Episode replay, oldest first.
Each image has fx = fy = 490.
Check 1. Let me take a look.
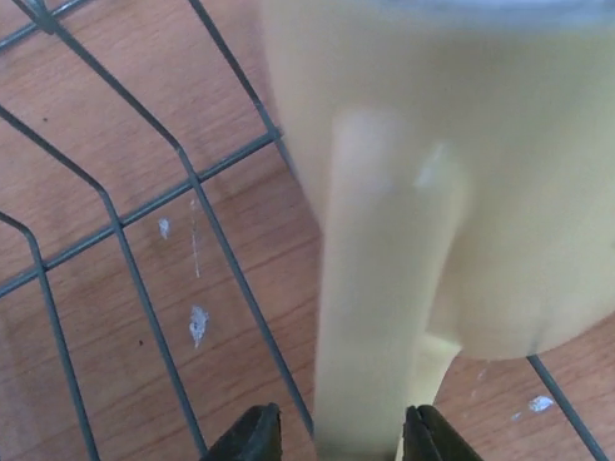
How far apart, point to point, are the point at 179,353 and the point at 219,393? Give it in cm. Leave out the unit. 2.0
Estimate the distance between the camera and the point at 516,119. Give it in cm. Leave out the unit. 9.3
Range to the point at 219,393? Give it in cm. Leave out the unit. 15.6
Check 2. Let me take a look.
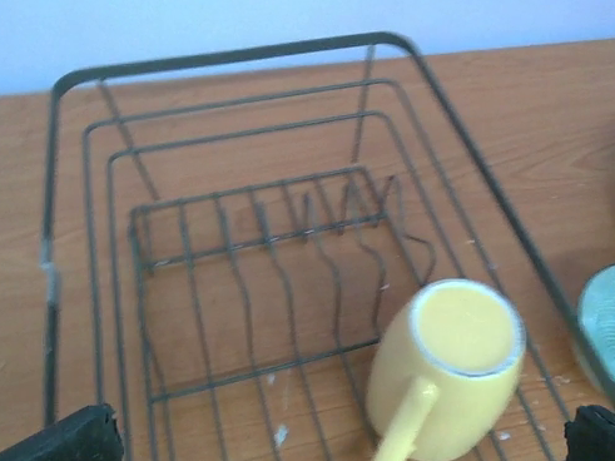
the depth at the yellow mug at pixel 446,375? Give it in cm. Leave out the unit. 22.0
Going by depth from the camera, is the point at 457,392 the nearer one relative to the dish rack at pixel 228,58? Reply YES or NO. YES.
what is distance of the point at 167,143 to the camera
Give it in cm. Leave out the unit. 46.3
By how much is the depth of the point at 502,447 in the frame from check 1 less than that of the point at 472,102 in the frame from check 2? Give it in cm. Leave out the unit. 39.0
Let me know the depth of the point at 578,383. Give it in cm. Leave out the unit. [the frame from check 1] 13.1
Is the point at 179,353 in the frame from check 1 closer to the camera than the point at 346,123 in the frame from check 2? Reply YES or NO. YES.
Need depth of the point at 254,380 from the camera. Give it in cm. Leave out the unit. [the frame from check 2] 33.8
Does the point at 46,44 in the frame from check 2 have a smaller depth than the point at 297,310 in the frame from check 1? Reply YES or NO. NO.
